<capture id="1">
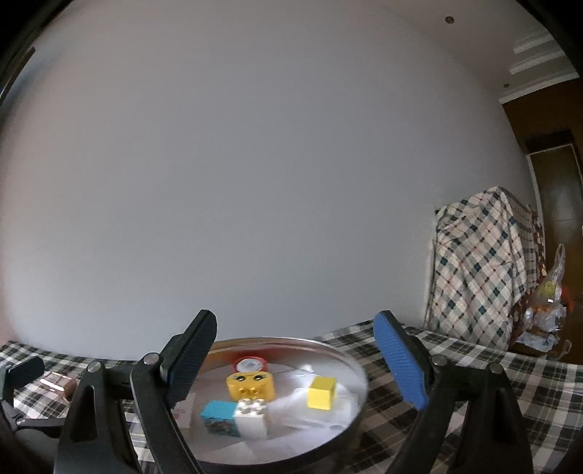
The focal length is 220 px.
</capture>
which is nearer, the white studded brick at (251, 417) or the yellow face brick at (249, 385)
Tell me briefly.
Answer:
The closer one is the white studded brick.
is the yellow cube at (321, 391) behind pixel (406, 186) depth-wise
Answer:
no
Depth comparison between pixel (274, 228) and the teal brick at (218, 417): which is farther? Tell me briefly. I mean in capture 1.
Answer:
Pixel (274, 228) is the farther one.
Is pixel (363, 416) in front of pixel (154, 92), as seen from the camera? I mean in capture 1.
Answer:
yes
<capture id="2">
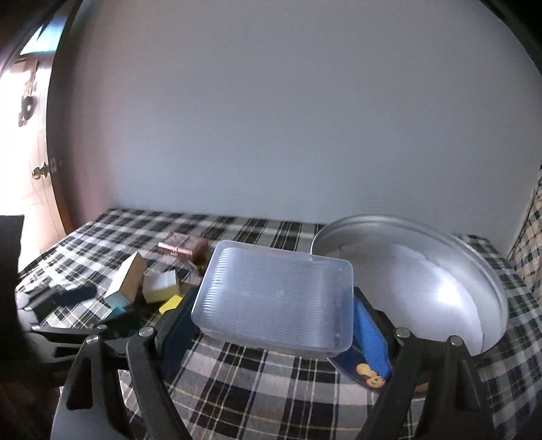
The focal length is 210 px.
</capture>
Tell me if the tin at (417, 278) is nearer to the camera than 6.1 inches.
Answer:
no
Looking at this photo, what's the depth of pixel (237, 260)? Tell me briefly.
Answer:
Its depth is about 4.7 inches.
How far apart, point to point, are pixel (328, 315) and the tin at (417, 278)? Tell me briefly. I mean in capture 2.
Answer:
About 9.5 inches.
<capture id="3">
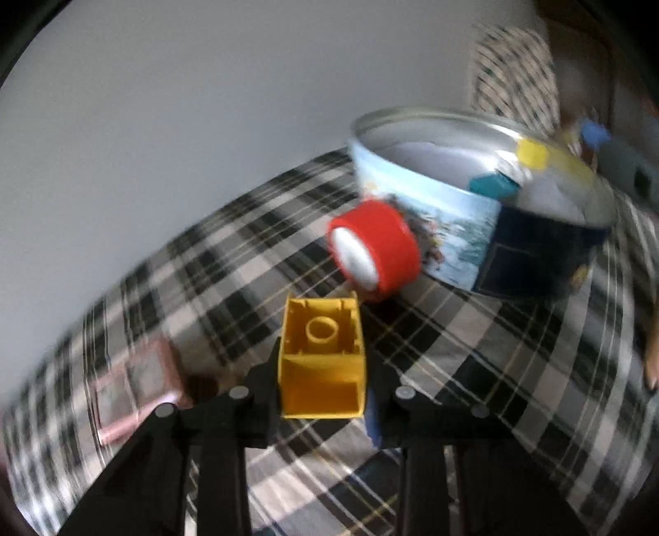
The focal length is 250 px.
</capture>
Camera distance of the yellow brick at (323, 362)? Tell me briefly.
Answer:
3.5 inches from the camera.
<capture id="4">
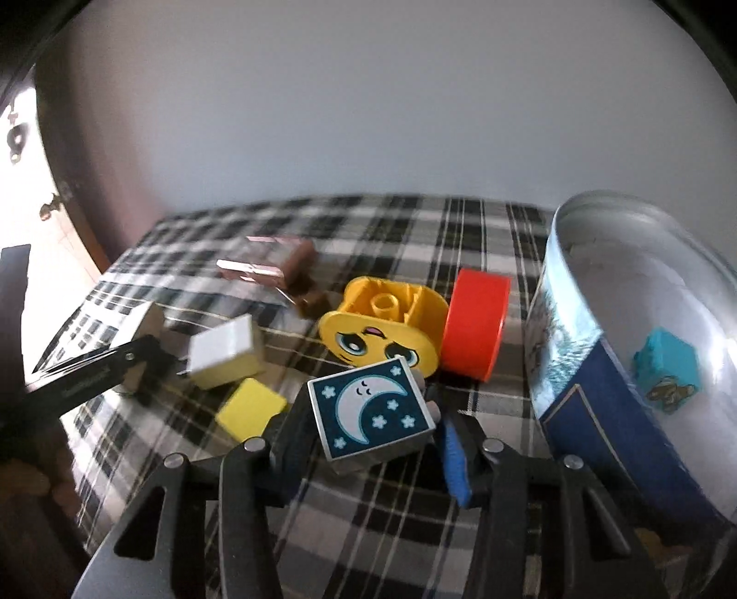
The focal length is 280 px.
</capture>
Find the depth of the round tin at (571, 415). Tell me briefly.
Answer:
About 3.5 inches.
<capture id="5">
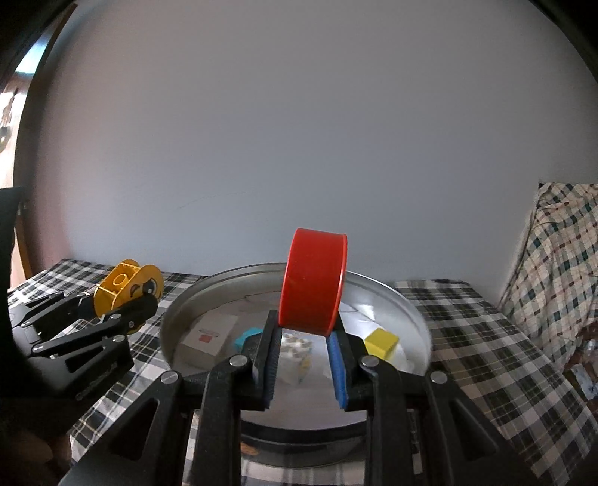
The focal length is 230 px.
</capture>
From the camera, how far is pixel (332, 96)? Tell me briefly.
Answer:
It's roughly 12.7 inches from the lens.
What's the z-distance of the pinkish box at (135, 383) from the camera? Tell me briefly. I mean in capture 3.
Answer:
Roughly 4.1 inches.
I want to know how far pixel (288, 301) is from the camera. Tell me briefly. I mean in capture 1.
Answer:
Estimated at 17.9 inches.
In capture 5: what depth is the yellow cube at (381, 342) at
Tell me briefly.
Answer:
The depth is 7.0 inches.
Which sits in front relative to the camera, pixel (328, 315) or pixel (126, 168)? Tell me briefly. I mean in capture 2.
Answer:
Pixel (328, 315) is nearer.
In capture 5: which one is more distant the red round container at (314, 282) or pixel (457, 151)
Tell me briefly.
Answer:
The more distant is pixel (457, 151).
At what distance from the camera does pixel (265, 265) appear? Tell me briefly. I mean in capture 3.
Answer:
Roughly 7.8 inches from the viewpoint.
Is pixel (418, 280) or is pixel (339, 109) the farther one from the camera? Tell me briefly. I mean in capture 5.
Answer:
Pixel (418, 280) is further.
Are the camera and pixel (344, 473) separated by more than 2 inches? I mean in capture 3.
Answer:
yes
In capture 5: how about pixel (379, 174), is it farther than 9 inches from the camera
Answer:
yes
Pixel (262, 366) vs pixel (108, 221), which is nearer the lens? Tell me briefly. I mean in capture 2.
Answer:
Pixel (262, 366) is closer to the camera.
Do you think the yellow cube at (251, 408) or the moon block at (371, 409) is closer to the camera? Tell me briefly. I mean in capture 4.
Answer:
The moon block, it seems.
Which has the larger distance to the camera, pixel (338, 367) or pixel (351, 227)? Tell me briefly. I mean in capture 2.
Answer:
Pixel (351, 227).
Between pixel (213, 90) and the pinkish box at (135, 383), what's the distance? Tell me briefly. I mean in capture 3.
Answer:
I get 10.4 inches.
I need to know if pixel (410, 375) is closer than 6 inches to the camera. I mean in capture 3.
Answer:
yes
